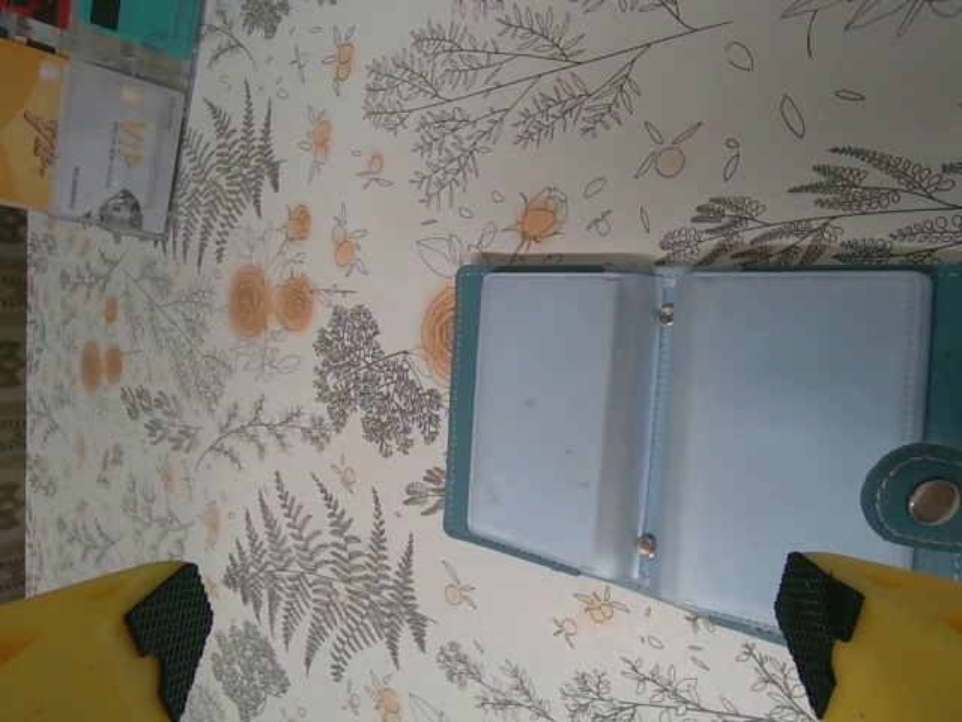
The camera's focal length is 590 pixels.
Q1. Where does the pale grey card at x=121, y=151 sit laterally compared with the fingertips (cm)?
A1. left: 21.5cm

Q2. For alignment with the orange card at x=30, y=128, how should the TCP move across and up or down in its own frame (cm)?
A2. left: 25.5cm, up: 5.2cm

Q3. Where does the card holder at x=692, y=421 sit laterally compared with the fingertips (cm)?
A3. right: 5.9cm

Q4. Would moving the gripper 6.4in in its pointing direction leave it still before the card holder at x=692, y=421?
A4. no

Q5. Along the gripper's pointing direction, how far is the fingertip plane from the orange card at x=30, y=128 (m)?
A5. 0.284m

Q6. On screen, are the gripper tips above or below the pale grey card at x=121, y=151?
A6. below

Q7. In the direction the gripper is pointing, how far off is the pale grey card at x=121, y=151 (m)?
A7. 0.297m

